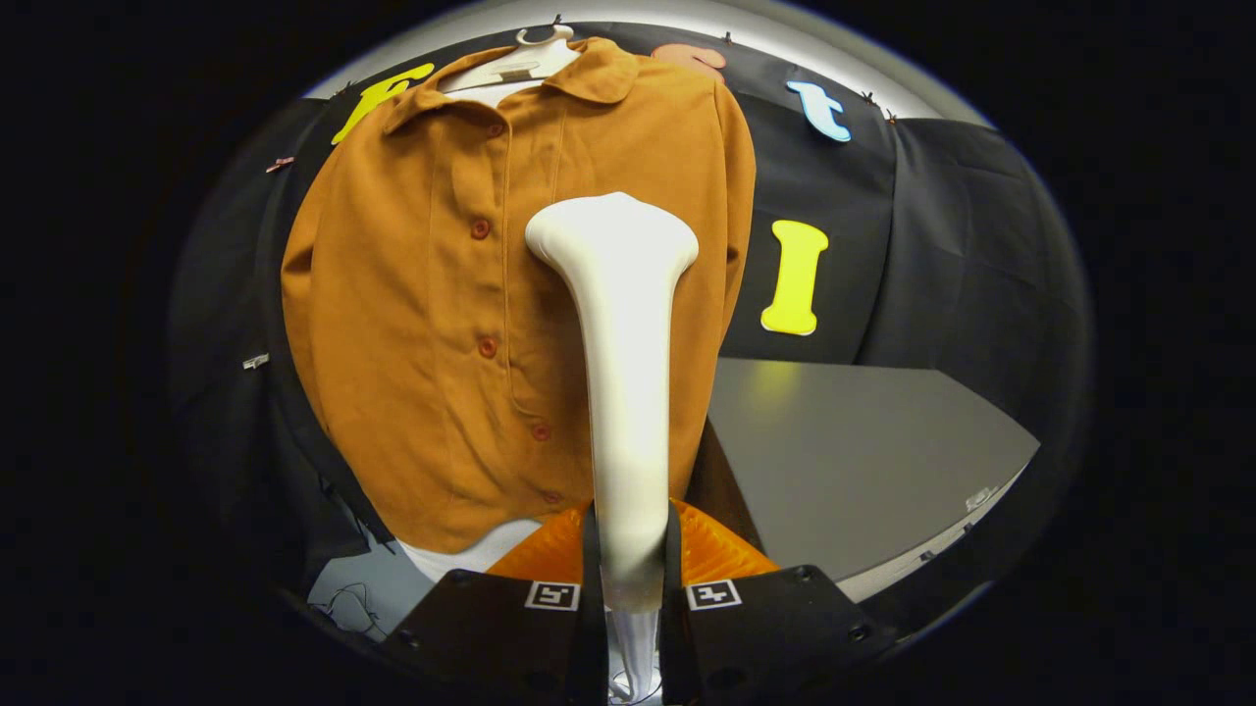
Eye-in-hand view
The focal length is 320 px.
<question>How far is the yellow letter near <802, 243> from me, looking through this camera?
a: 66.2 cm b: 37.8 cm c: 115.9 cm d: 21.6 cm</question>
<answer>a: 66.2 cm</answer>
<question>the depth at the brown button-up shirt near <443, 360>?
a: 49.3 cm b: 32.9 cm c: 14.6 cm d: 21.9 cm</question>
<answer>d: 21.9 cm</answer>
